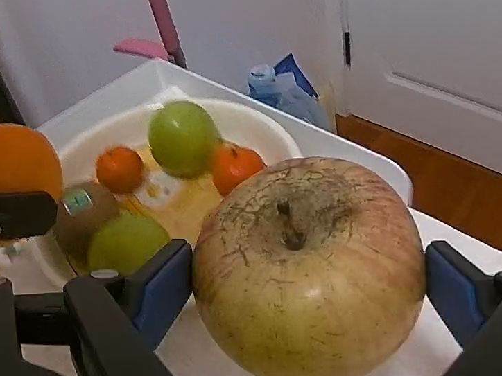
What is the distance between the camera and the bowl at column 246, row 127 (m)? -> ~0.401m
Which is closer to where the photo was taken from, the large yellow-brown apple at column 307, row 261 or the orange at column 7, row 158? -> the large yellow-brown apple
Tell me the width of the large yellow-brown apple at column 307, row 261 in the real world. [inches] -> ~2.3in
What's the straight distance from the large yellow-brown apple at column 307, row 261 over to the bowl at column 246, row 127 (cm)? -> ~29.0cm
